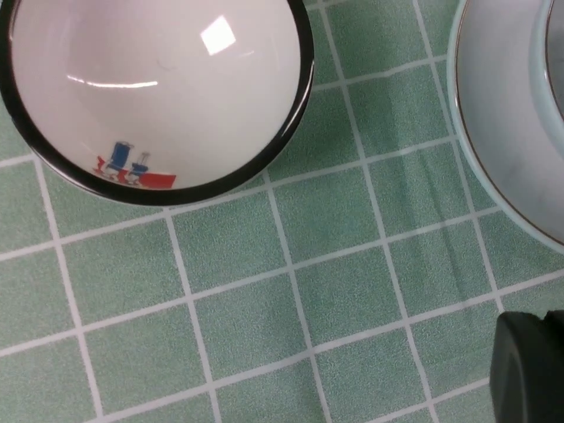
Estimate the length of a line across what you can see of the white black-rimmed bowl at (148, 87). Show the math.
Actual span: about 10.6 cm
Edges: (3, 103), (306, 103)
Span in the image = 306 - 3 = 303 px
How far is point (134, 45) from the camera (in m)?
0.223
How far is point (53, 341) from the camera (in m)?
0.231
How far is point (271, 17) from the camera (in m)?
0.208
